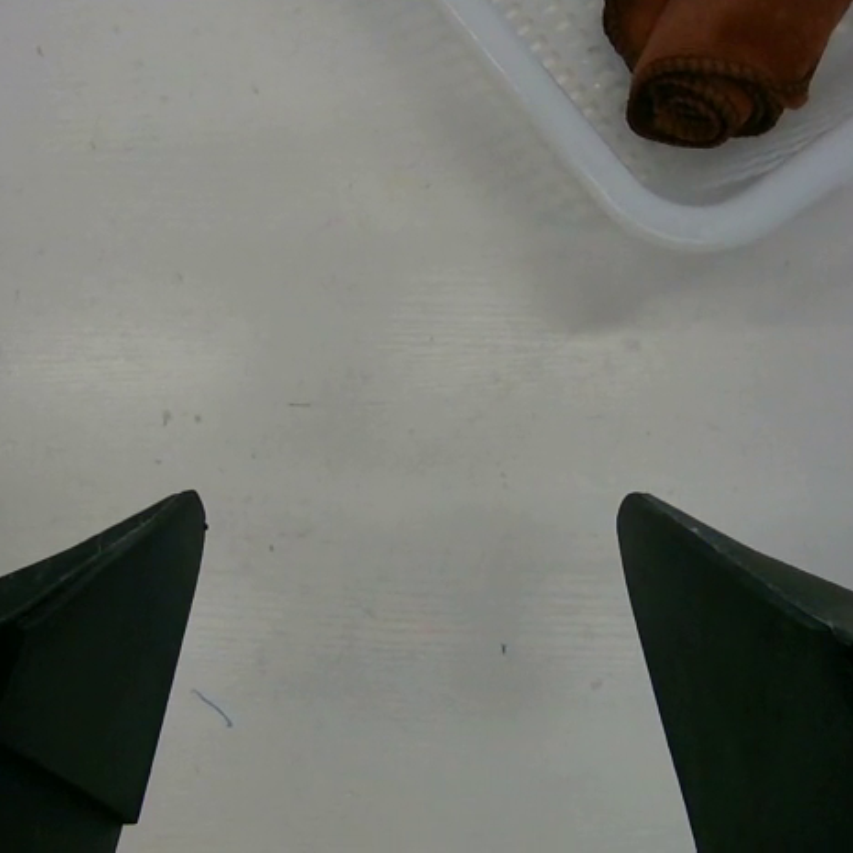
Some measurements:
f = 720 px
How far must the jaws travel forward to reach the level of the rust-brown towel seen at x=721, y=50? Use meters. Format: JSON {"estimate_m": 0.180}
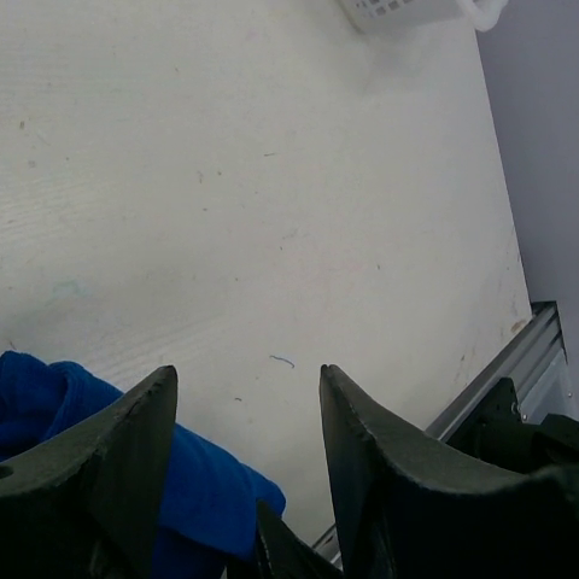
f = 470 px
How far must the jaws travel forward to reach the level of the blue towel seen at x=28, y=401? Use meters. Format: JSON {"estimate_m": 0.012}
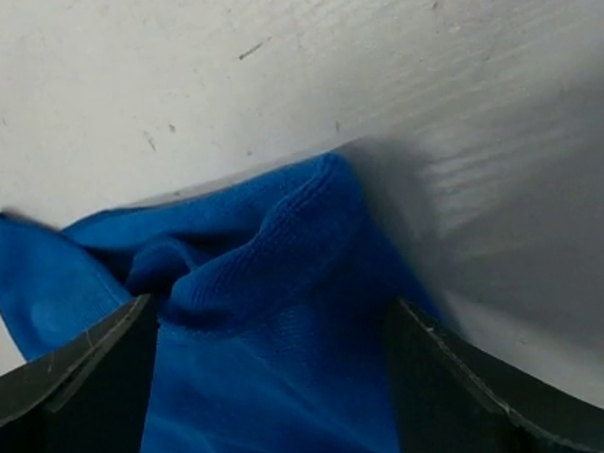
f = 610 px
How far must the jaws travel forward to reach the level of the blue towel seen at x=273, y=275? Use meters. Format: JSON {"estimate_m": 0.013}
